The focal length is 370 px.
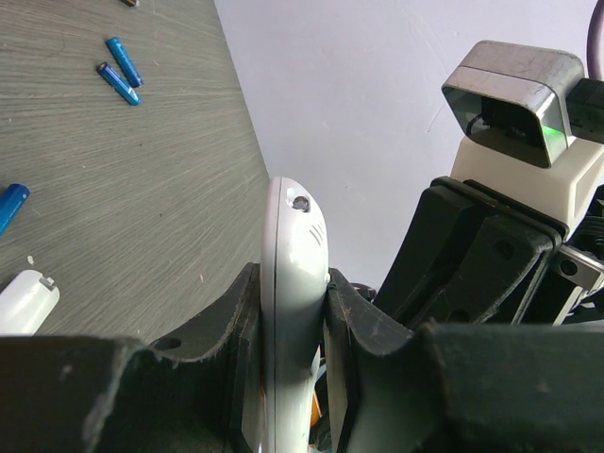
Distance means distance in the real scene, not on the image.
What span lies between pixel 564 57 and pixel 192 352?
13.9cm

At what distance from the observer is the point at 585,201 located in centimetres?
14.1

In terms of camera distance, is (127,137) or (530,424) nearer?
(530,424)

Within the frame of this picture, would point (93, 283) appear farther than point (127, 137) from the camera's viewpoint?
No

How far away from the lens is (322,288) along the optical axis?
0.352 ft

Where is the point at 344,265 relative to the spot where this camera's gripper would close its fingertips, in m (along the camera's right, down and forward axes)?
(0.092, 0.060, 0.633)

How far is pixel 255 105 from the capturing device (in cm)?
68.5

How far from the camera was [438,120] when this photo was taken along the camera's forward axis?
2.161 ft

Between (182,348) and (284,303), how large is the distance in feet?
0.116

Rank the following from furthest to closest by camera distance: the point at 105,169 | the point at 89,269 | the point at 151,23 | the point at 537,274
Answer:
the point at 151,23, the point at 105,169, the point at 89,269, the point at 537,274

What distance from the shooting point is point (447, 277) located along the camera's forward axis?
0.539 feet

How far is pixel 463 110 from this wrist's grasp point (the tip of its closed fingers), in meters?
0.095

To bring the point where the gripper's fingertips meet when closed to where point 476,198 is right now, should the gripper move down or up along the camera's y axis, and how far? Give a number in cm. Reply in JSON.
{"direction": "up", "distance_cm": 3.1}

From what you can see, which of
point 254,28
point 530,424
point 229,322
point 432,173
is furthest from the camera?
point 432,173

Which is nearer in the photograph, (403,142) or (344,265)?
(403,142)

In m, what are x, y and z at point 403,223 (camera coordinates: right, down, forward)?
(0.198, -0.011, 0.729)

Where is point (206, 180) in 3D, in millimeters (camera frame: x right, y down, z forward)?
(-115, -57, 442)

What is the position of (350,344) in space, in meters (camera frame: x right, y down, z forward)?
(0.009, 0.023, 0.072)

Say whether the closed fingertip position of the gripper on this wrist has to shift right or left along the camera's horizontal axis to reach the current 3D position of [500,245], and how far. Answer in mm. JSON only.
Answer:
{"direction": "right", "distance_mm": 78}

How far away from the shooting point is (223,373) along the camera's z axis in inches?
2.49

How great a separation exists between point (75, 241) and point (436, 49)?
2.024 ft

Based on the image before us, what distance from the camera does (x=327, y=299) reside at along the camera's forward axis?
0.111 metres

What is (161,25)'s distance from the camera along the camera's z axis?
418mm

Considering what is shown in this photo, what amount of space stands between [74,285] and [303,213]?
0.641ft

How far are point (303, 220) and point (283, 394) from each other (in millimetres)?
51

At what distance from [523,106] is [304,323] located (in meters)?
0.099

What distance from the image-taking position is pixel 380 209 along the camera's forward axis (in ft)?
2.394
